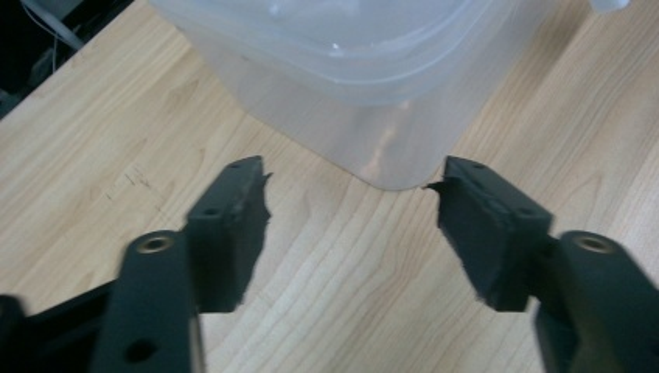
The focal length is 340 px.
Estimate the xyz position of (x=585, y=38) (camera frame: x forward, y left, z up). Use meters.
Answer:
(0.219, -0.168, 0.098)

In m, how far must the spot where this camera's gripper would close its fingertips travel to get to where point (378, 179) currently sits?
0.093

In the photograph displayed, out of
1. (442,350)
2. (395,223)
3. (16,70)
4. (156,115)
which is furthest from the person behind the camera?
(16,70)

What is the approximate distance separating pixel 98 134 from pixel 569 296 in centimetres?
35.2

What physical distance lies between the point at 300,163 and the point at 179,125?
120 mm

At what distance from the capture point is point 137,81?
12.55 inches

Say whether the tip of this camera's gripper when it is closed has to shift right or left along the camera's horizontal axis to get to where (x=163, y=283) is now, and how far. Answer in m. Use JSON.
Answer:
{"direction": "left", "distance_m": 0.041}

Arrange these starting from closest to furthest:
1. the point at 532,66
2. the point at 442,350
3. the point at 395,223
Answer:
the point at 442,350 < the point at 395,223 < the point at 532,66

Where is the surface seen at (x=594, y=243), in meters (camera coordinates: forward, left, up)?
(0.071, -0.057, -0.012)

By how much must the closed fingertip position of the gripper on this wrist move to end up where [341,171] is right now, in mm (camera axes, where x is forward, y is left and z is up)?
(110, 2, 12)

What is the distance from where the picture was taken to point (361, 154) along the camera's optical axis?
0.192 metres

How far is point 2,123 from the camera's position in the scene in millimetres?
346

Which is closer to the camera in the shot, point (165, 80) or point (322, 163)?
point (322, 163)

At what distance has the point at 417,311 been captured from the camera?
17.5cm

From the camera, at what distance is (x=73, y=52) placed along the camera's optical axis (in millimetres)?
1551

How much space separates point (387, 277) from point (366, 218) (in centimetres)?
3.7

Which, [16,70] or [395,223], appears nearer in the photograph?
[395,223]

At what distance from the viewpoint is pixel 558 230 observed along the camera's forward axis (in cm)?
17.4

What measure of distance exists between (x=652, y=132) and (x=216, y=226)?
232mm

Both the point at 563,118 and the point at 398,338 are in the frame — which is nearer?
the point at 398,338

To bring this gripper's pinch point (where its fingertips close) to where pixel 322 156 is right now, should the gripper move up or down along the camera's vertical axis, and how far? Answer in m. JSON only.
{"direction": "up", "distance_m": 0.023}

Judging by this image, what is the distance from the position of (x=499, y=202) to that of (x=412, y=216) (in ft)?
0.386

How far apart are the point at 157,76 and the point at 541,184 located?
323mm

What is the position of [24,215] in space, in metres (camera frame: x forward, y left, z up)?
(0.279, 0.255, -0.024)

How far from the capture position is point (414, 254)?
0.616 ft

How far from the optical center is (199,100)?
0.286 metres

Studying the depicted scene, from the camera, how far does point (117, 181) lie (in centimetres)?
26.9
